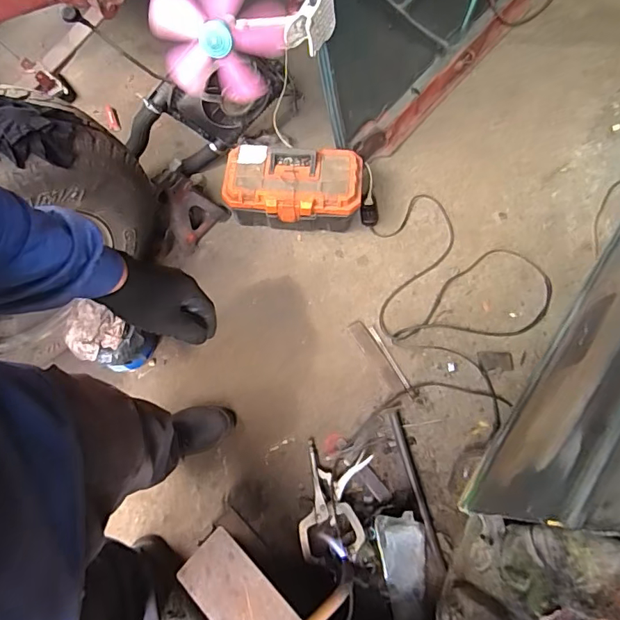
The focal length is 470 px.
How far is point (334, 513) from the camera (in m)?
1.10
